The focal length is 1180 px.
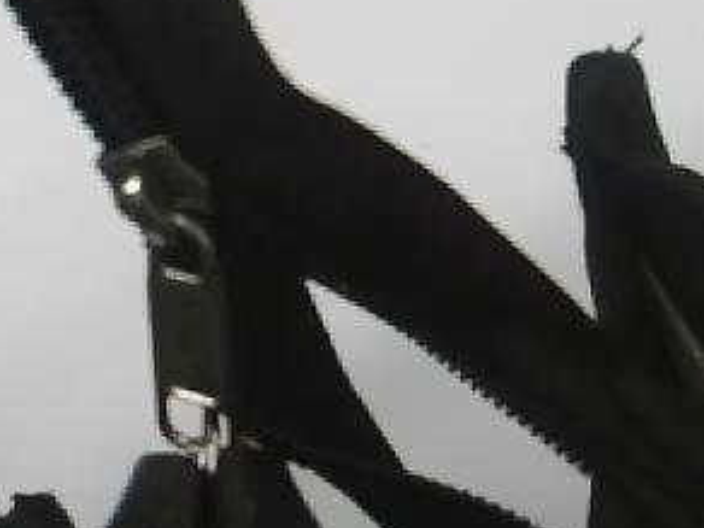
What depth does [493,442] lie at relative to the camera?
310mm

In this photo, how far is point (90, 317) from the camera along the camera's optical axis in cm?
37.7

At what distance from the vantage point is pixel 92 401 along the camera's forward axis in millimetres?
358

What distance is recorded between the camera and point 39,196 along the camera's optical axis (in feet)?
1.369

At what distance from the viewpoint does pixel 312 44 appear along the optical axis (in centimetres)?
43.0

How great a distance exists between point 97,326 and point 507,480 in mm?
144

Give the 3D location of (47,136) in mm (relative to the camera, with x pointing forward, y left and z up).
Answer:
(435, 114, 48)

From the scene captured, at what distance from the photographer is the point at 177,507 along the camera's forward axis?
10.2cm

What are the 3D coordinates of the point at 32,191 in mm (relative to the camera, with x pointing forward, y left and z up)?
(420, 115, 26)

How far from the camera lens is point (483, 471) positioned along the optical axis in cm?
30.7

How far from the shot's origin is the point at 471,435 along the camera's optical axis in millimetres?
313

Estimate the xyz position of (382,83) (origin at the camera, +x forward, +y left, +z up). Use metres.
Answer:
(0.409, -0.010, 0.061)

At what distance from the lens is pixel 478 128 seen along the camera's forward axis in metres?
0.385

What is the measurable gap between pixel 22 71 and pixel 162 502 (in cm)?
39.0

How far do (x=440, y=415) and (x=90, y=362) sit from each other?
117 mm

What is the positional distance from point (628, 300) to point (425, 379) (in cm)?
18.6
